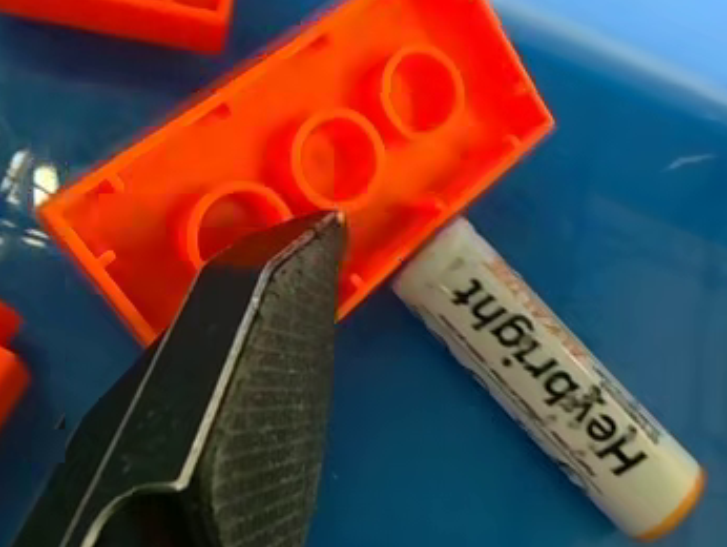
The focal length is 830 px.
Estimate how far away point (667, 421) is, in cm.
12.8
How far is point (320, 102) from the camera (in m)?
0.111
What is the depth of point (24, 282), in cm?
10.0
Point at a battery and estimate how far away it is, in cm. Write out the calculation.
Pixel: (465, 293)
Opposite edges: (422, 249), (679, 518)
Size in the image = √((679 − 422)² + (518 − 249)²) = 372 px
True size ≈ 5.1 cm
Depth = focal length × true size / size in the image = 830 × 5.1 / 372 = 11.4 cm
